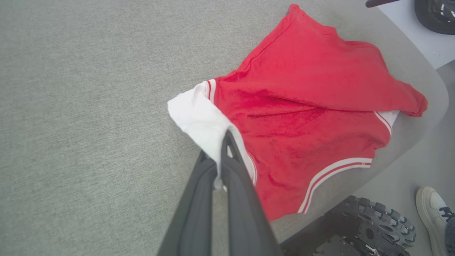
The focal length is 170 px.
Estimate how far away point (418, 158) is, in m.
0.880
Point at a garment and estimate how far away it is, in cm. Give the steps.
Position in the image: (311, 99)
Opposite edges: (254, 49), (354, 167)
Size in pixels = √((354 - 254)² + (167 - 49)²) = 155 px
Real size ≈ 23.4 cm
Depth = focal length · real size / size in pixels = 170 · 23.4 / 155 = 25.7 cm
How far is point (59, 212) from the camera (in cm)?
15.4
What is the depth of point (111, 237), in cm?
15.9
